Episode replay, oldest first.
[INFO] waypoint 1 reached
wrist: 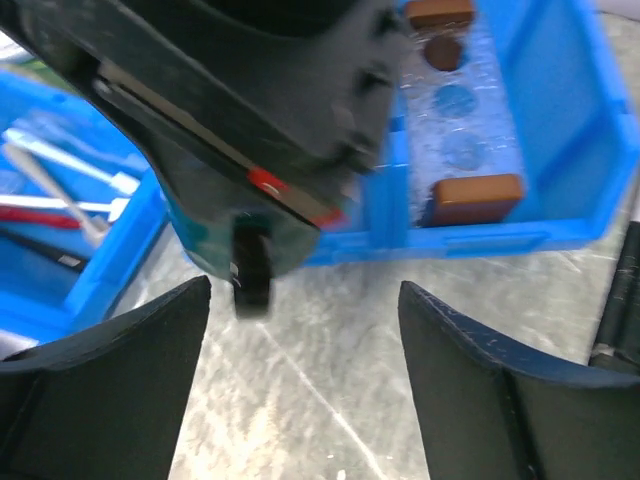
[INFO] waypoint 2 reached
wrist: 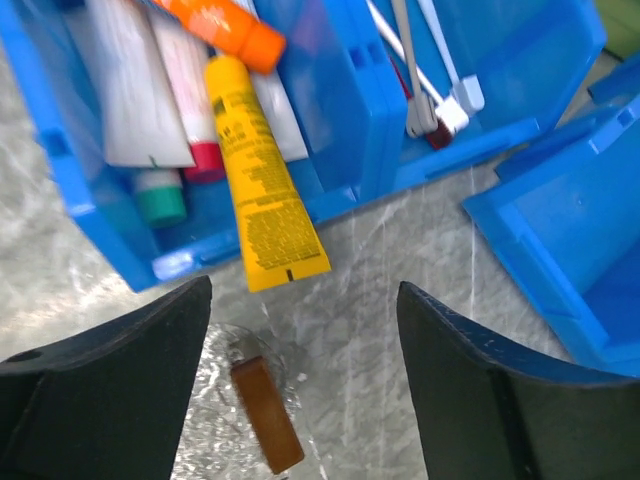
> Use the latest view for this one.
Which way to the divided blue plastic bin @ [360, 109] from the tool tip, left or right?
right
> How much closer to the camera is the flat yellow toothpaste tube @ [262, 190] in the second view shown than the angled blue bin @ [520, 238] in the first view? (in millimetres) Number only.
66
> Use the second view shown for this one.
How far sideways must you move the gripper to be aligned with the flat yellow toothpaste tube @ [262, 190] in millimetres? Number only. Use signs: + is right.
-26
